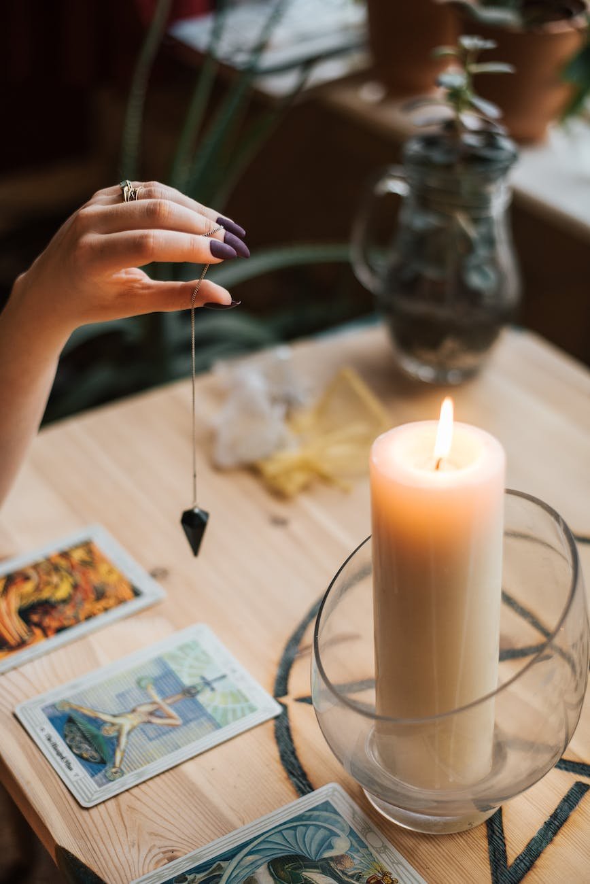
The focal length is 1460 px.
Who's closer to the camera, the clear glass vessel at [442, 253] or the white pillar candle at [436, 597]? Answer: the white pillar candle
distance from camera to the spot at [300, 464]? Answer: approx. 109.9 cm
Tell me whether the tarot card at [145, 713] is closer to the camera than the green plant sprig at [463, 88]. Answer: yes
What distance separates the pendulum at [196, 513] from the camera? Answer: approx. 88.7 cm
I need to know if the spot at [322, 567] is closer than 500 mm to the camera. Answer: no
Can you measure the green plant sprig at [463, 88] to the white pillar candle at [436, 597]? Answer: approx. 48.9 cm
